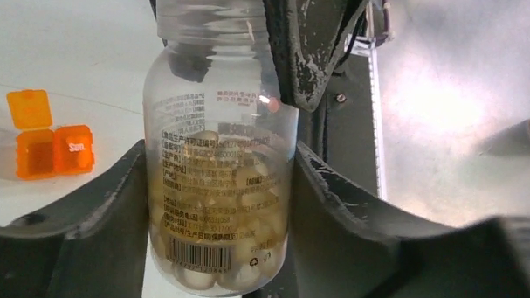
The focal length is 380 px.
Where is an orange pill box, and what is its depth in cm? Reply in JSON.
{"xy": [52, 151], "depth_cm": 30.6}
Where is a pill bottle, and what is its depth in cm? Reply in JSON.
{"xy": [219, 122], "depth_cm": 10.2}
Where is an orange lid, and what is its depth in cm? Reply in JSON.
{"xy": [29, 100], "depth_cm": 28.6}
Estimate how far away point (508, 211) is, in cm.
41.8
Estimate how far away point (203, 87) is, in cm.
10.2
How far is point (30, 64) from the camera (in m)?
0.355
